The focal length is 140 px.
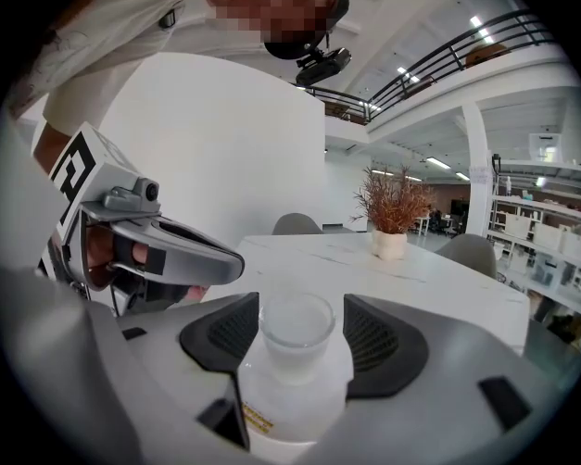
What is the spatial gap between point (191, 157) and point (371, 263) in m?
1.264

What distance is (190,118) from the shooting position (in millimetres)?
775

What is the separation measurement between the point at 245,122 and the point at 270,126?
227 mm

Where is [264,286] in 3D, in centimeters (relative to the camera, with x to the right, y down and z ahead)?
(-5.2, 10.7, 26.4)

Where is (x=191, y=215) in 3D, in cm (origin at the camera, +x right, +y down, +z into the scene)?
(-73.9, -12.4, 91.4)

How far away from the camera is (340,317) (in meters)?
0.184

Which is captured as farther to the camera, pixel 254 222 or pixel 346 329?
pixel 254 222

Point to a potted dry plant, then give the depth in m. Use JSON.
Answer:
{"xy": [390, 214], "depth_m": 0.313}

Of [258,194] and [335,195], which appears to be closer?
[258,194]

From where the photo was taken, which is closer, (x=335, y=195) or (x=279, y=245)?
(x=279, y=245)

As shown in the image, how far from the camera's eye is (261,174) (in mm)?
1116

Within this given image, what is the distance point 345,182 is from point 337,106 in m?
2.378

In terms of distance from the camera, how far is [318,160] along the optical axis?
1.351 meters

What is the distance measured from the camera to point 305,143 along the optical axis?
1.249 m

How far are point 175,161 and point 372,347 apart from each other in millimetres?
1308

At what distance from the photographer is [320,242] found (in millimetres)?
525

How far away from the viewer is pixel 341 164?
4.182 m

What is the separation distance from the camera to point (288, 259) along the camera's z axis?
0.384m
